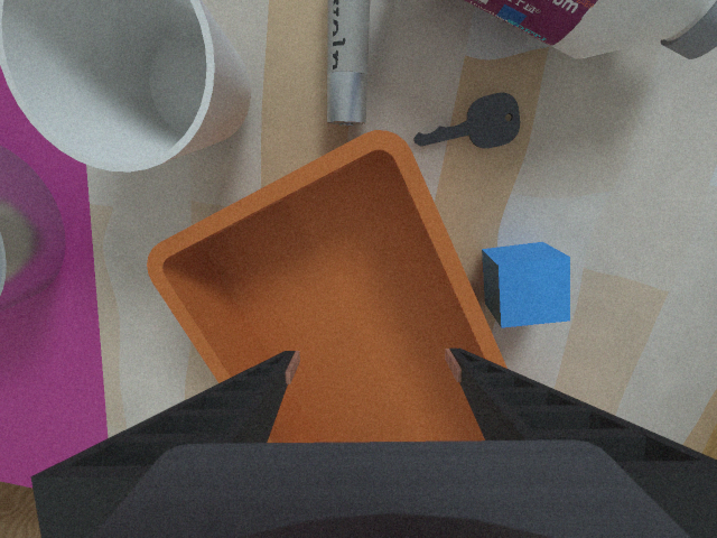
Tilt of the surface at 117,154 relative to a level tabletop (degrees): 80 degrees
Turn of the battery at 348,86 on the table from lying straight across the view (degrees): 88 degrees
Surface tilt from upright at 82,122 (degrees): 10 degrees
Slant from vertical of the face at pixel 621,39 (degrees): 17 degrees
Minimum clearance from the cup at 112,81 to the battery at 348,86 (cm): 4 cm
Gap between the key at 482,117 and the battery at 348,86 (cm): 3 cm
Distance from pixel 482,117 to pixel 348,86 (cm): 7 cm
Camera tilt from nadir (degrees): 17 degrees
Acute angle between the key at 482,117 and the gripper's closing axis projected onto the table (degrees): 11 degrees
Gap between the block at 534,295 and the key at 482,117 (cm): 6 cm
